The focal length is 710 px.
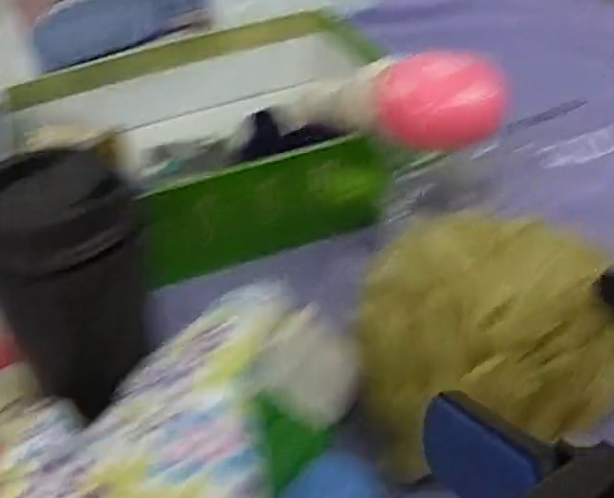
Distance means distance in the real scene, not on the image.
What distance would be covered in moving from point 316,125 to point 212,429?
0.298m

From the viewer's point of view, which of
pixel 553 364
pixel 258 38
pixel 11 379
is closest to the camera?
pixel 553 364

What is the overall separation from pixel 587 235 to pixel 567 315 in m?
0.198

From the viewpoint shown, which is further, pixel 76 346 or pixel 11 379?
pixel 11 379

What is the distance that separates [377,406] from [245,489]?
10.8cm

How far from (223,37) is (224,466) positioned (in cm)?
44.2

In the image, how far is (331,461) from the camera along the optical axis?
267 mm

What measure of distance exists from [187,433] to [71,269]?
93 millimetres

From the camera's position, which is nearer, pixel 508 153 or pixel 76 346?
pixel 76 346

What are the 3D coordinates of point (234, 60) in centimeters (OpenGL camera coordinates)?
(-5.9, 15.8, -58.3)

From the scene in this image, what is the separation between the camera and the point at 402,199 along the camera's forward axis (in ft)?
1.224

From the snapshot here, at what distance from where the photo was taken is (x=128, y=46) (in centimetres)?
63.1

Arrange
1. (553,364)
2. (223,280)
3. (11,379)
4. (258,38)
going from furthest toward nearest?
(258,38) > (223,280) > (11,379) > (553,364)

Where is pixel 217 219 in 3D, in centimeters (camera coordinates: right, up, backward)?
(-5.2, 1.7, -41.3)

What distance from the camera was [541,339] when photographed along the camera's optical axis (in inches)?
9.83

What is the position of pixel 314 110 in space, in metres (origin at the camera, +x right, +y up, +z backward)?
(0.006, 0.094, -0.480)

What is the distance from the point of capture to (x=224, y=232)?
420 mm

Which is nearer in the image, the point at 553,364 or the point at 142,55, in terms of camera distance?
the point at 553,364

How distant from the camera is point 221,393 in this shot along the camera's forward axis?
0.228 meters

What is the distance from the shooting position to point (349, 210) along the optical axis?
17.65 inches

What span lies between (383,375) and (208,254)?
0.174 m

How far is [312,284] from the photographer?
420 millimetres

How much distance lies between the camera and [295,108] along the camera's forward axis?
1.636 ft
